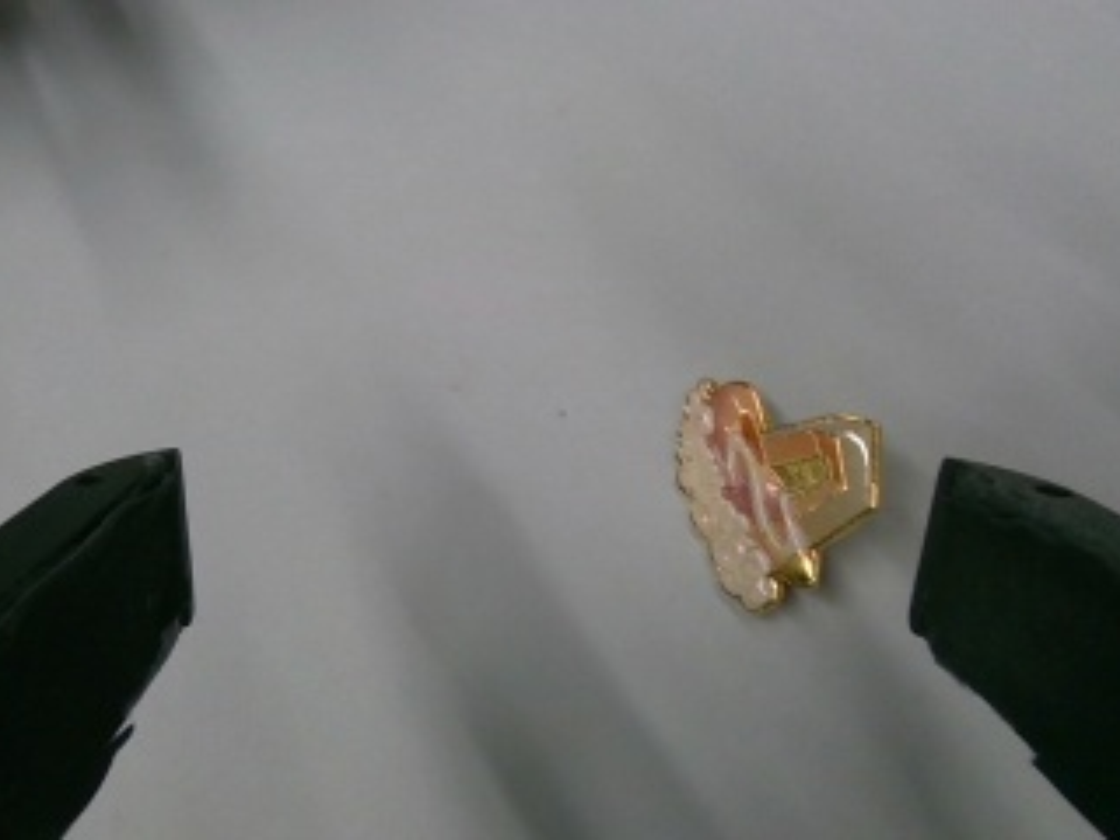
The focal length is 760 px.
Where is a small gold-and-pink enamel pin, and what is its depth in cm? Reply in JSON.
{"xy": [778, 481], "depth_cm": 11.7}
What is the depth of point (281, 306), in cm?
17.4
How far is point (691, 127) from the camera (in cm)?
15.7
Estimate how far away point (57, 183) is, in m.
0.219
